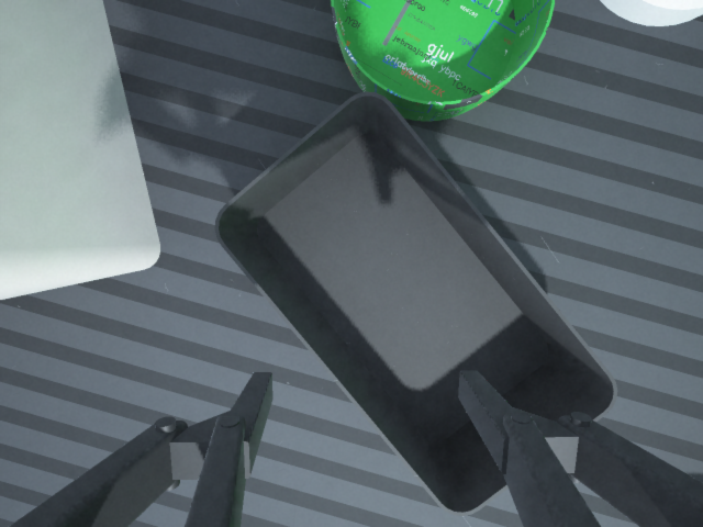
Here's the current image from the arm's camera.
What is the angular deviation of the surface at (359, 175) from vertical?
90°
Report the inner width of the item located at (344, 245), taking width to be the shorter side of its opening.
0.090 m
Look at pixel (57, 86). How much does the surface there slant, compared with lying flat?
90°
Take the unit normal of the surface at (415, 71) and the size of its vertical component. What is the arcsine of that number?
90°
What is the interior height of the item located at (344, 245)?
0.064 m
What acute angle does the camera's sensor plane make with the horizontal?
4°
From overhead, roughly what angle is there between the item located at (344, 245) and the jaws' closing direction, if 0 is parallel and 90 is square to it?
50°
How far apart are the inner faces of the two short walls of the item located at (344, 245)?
0.168 m
